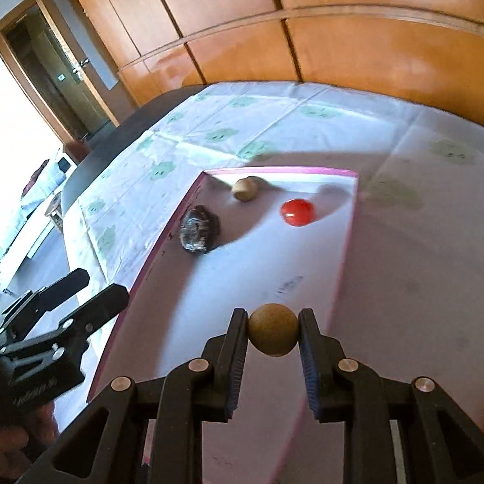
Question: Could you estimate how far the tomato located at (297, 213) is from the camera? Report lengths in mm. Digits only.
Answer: 234

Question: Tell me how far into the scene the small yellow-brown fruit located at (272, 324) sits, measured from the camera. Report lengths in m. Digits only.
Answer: 0.109

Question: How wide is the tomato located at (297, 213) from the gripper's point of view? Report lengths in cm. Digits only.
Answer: 3.2

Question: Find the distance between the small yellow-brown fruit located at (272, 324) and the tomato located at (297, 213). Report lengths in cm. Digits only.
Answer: 14.3

